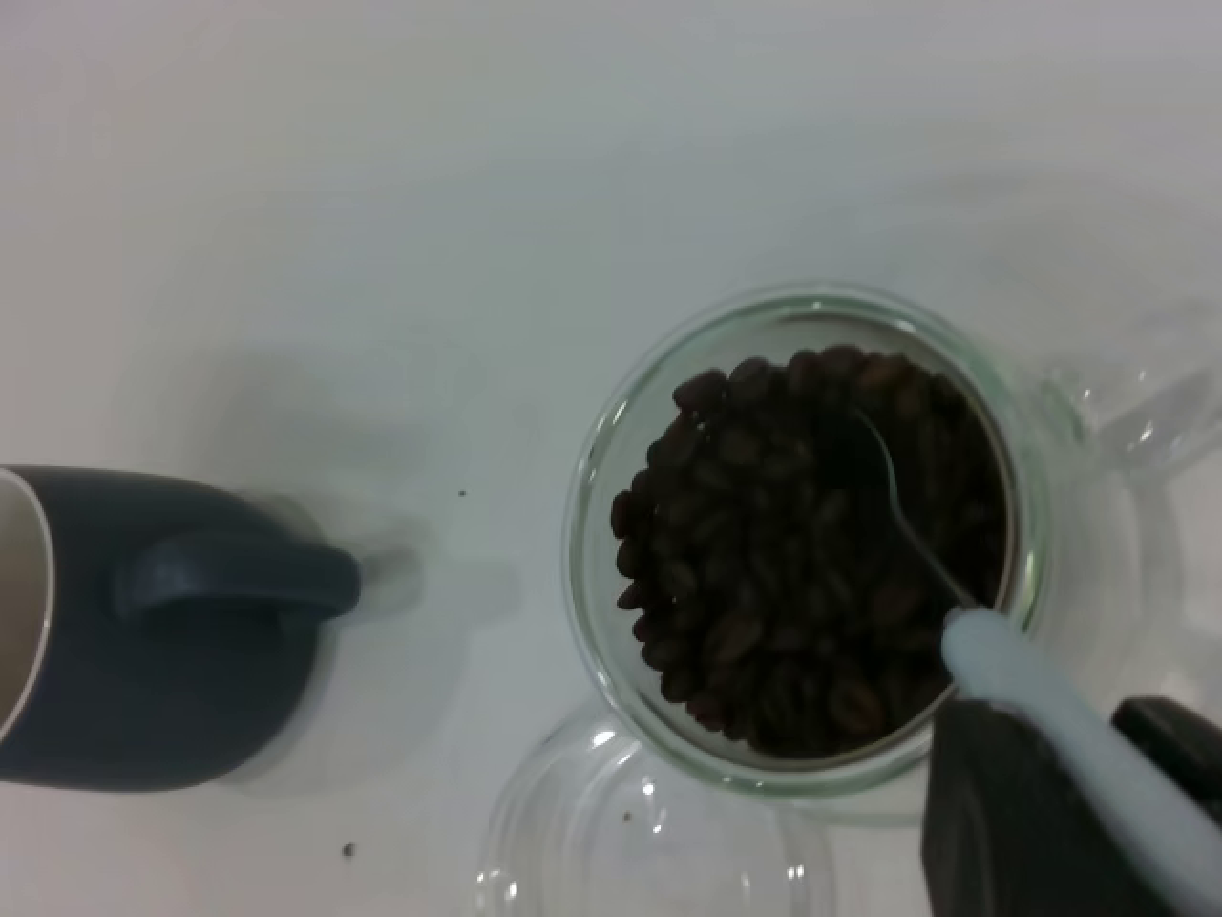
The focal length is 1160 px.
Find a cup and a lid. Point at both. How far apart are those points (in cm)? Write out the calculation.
Cup: pixel (163, 606), depth: about 29.5 cm
Lid: pixel (600, 831), depth: about 28.9 cm
Difference in the image plane: about 12.3 cm
Depth difference = 29.5 - 28.9 = 0.6 cm
Straight-line distance = sqrt(difference in the image plane^2 + depth difference^2) = sqrt(12.3^2 + 0.6^2) = 12.3 cm
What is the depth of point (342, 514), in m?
0.357
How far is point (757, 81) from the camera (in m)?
0.308
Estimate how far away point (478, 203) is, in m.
0.353
